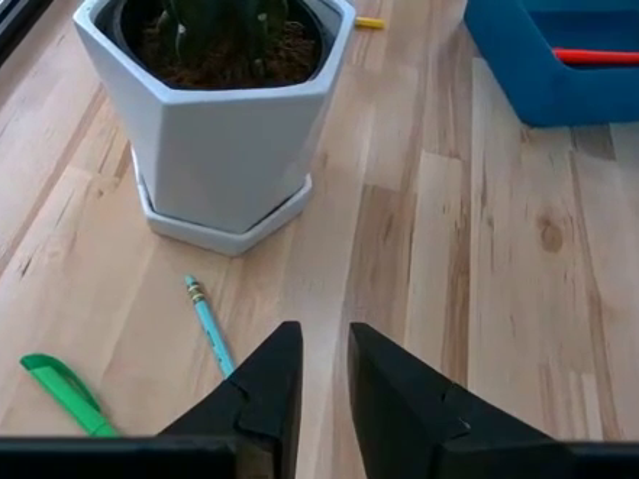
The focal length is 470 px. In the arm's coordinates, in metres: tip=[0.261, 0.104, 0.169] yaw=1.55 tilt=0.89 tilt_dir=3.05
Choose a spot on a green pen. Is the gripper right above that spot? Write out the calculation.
Green pen: pixel (65, 391)
Where the gripper would land: (280, 463)
Offset right in the picture: about -0.124 m
Offset up in the picture: about 0.035 m
Picture right, in the arm's axes = (cos(yaw), sin(yaw)) = (cos(1.55), sin(1.55)) = (0.021, 1.000)
Picture up, in the arm's axes = (-sin(yaw), cos(yaw)) = (-1.000, 0.021)
Move = offset right * picture right + offset up * picture up = -0.124 * (0.021, 1.000) + 0.035 * (-1.000, 0.021) = (-0.038, -0.123) m
Goal = tip + move = (0.261, 0.104) + (-0.038, -0.123) = (0.223, -0.019) m
Length of the move = sqrt((-0.038)^2 + (-0.123)^2) = 0.129 m
Lined up (within 0.02 m)? 0.129 >= 0.02, so no
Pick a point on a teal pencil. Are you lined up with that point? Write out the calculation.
Teal pencil: pixel (207, 321)
Where the gripper would land: (280, 463)
Offset right in the picture: about -0.048 m
Offset up in the picture: about 0.083 m
Picture right, in the arm's axes = (cos(yaw), sin(yaw)) = (cos(1.55), sin(1.55)) = (0.021, 1.000)
Picture up, in the arm's axes = (-sin(yaw), cos(yaw)) = (-1.000, 0.021)
Move = offset right * picture right + offset up * picture up = -0.048 * (0.021, 1.000) + 0.083 * (-1.000, 0.021) = (-0.084, -0.046) m
Goal = tip + move = (0.261, 0.104) + (-0.084, -0.046) = (0.177, 0.058) m
Length of the move = sqrt((-0.084)^2 + (-0.046)^2) = 0.096 m
Lined up (within 0.02 m)? 0.096 >= 0.02, so no
